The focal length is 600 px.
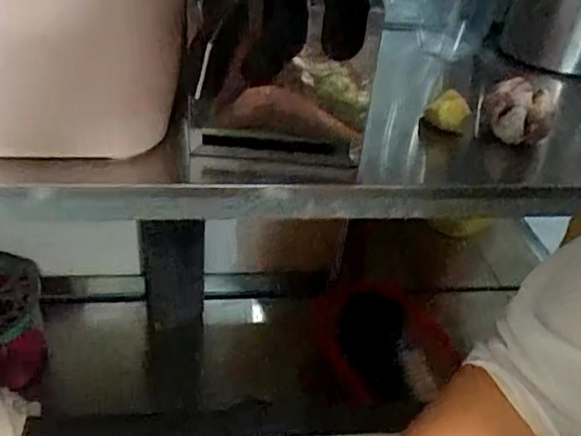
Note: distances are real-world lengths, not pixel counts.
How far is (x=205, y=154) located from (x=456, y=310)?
61.9 cm

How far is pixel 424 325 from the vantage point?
2.973 feet

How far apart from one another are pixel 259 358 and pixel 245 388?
1.85 inches

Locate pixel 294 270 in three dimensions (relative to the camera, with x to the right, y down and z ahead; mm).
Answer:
(6, 75, 865)

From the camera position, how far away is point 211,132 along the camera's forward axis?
41.1 cm

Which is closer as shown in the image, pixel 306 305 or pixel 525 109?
pixel 525 109

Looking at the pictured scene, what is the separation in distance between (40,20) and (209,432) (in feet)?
2.16

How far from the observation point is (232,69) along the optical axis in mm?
547

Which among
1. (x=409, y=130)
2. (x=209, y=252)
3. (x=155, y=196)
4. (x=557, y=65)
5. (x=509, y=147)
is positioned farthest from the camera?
(x=209, y=252)

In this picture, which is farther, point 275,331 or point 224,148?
point 275,331

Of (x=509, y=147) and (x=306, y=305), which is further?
(x=306, y=305)

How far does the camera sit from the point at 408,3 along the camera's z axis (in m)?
0.63

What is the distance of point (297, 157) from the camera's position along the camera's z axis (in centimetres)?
40.7

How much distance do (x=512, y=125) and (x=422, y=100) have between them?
189 millimetres

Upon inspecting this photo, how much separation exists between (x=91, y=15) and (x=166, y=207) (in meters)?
0.12

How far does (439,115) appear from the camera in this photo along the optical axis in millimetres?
465

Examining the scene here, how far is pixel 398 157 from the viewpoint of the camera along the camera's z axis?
685 millimetres

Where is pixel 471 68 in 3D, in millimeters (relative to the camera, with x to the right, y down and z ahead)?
(184, -153, 612)

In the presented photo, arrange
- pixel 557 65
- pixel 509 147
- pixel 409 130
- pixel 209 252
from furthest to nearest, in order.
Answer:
pixel 209 252 → pixel 409 130 → pixel 557 65 → pixel 509 147

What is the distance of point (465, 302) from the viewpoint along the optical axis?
0.91m

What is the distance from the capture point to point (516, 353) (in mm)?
342

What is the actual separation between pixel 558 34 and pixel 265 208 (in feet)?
1.27

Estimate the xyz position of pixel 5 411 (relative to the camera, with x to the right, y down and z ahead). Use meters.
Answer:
(-0.229, 0.156, 0.483)
